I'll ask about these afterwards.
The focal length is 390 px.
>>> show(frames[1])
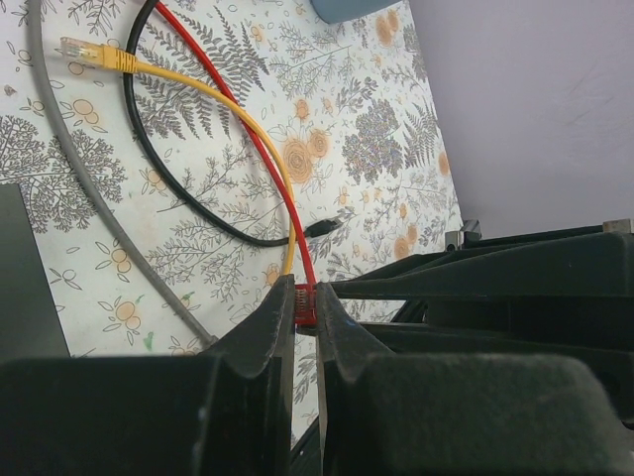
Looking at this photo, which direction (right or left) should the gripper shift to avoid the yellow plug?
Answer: right
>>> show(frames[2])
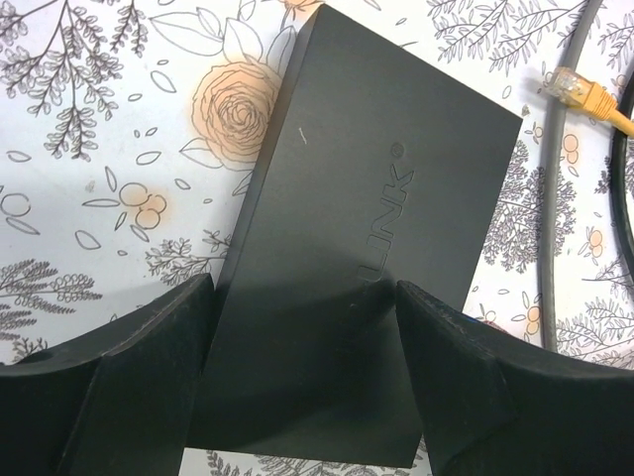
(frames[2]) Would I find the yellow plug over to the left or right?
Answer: right
